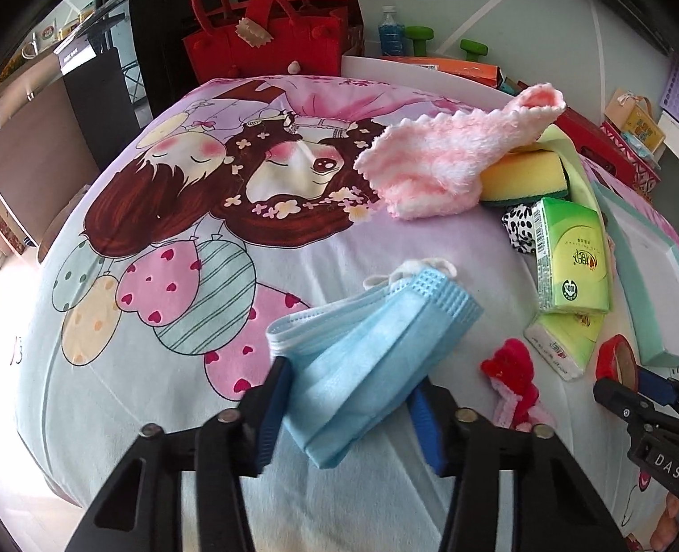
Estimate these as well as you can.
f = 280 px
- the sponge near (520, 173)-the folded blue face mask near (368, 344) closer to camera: folded blue face mask
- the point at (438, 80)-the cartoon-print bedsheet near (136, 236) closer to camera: cartoon-print bedsheet near (136, 236)
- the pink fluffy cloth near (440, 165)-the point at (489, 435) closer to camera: point at (489, 435)
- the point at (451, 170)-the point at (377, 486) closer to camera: point at (377, 486)
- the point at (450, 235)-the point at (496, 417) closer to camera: point at (496, 417)
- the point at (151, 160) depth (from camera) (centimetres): 19.4
